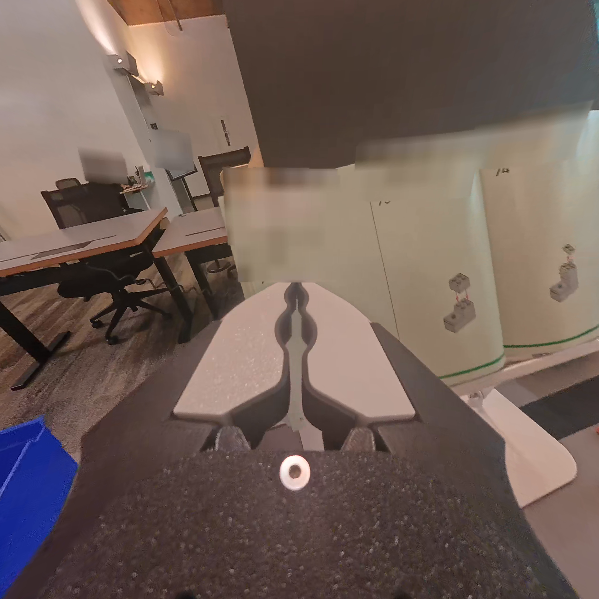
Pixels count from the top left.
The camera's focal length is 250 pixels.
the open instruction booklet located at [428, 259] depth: 0.183 metres
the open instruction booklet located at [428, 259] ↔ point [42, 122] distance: 4.792 metres
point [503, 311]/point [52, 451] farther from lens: Point [52, 451]
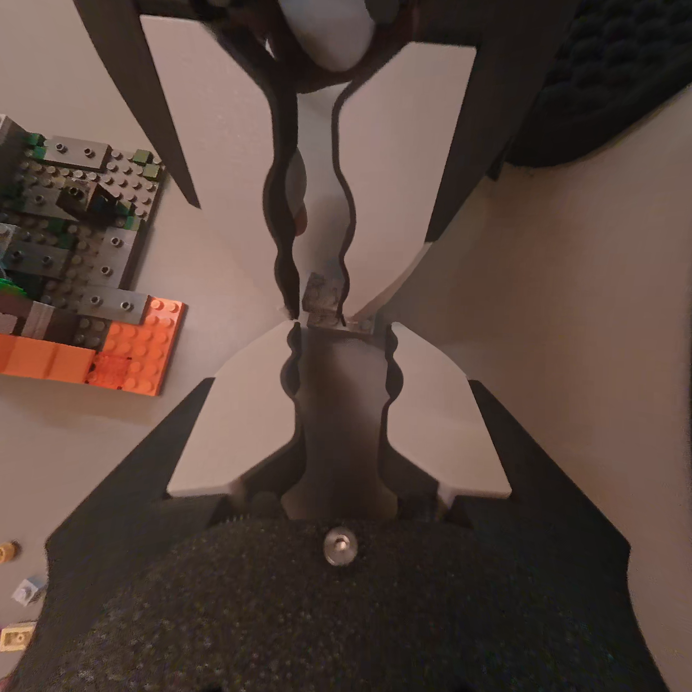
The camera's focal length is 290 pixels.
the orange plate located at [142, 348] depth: 0.143 metres
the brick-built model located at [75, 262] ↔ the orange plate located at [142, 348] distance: 0.061 metres
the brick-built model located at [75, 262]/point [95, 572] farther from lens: The brick-built model located at [75, 262]
